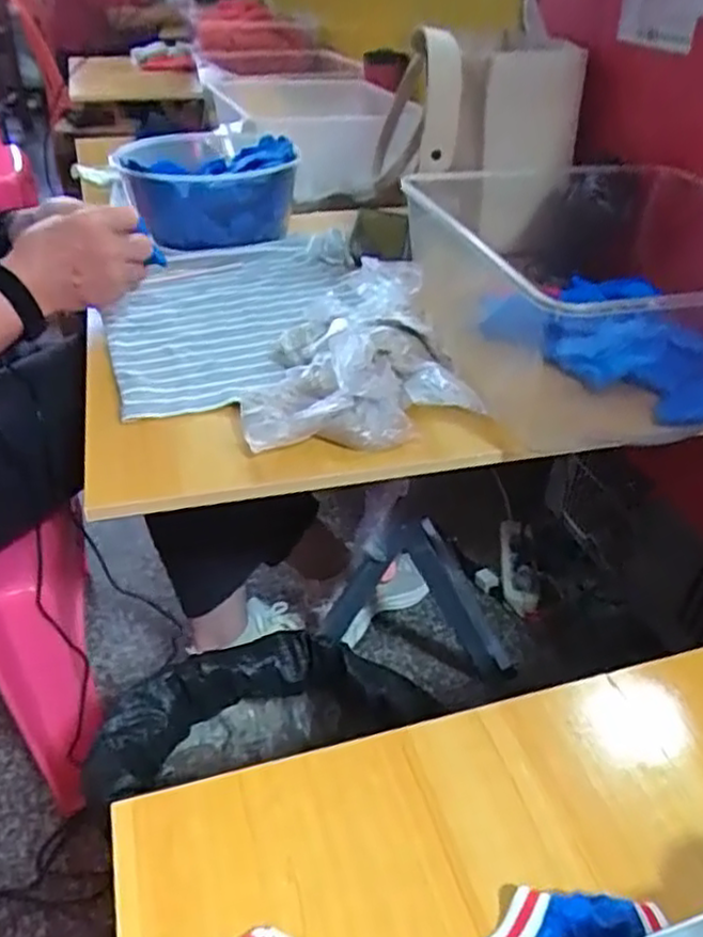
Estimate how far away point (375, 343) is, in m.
0.649
